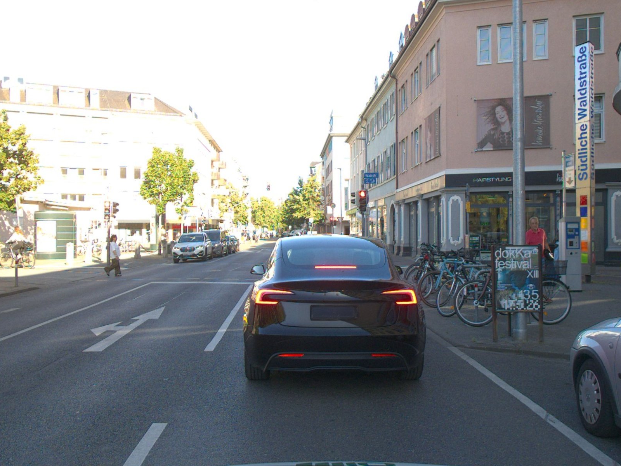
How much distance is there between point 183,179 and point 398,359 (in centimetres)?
4775

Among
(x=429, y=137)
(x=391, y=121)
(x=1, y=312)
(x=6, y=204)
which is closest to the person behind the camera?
(x=1, y=312)

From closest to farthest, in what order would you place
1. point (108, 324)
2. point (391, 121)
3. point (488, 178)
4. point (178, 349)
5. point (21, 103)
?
point (178, 349), point (108, 324), point (488, 178), point (391, 121), point (21, 103)

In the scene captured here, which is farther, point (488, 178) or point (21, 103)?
point (21, 103)

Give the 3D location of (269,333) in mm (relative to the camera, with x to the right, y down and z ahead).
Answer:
(-380, 877, 5759)

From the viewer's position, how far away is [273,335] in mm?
5754

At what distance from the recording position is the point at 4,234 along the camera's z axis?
39912 mm

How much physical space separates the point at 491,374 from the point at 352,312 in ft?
6.34

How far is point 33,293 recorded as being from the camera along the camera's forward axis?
17.4 m

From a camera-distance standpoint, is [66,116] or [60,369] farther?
[66,116]

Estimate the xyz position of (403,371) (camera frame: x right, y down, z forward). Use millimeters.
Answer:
(941, 1345, 6371)

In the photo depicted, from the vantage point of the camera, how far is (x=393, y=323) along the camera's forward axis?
18.7 feet

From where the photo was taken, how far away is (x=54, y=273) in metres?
25.6

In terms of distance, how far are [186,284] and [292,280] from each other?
42.9 feet

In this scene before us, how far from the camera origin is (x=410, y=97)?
35560 mm

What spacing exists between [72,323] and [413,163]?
87.0 ft

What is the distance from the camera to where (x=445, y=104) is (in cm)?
2748

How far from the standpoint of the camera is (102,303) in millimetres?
14038

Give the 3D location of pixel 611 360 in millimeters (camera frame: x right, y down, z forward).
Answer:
(2177, 881, 4523)

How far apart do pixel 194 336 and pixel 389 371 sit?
3695 mm

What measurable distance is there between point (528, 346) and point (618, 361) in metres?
3.62

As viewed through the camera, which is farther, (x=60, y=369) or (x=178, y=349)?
(x=178, y=349)

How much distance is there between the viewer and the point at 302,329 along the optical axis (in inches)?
222
